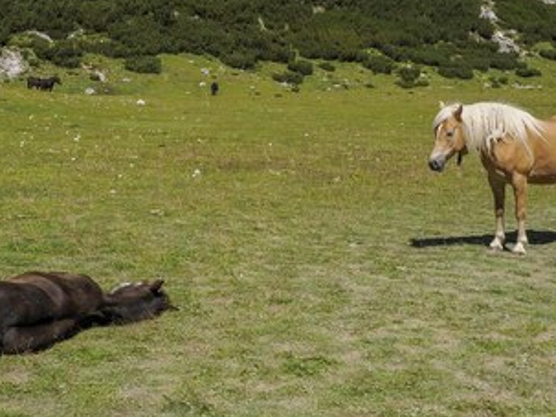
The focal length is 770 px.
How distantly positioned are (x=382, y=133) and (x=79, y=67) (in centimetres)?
2655

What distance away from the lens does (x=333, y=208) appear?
1969cm

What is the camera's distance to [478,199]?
73.4ft

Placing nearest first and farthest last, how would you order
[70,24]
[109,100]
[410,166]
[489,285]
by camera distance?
[489,285] → [410,166] → [109,100] → [70,24]

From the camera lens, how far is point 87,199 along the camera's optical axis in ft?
62.5

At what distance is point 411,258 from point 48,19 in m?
53.7

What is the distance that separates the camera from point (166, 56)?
6140 cm

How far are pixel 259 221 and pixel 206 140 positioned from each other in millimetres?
16671

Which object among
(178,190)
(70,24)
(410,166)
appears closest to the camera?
(178,190)

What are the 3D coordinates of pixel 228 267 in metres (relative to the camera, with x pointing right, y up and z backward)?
(-0.84, -0.98, -12.89)

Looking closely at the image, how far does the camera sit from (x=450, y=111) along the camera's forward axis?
49.0 feet

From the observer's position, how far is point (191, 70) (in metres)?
59.1

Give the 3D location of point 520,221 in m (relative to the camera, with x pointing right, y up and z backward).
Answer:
(4.71, -0.24, -15.22)

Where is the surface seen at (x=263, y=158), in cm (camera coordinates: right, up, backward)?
(-56, 185, -2847)

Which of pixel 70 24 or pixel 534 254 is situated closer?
pixel 534 254

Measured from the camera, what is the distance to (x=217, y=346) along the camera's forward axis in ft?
29.2

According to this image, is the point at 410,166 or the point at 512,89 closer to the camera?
the point at 410,166

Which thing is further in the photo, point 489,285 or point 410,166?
point 410,166

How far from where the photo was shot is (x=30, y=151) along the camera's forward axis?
89.6 ft

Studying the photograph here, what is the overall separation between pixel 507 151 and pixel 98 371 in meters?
10.1

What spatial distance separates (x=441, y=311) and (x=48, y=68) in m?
48.9

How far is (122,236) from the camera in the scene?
49.4ft

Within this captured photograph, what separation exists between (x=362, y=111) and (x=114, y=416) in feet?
142
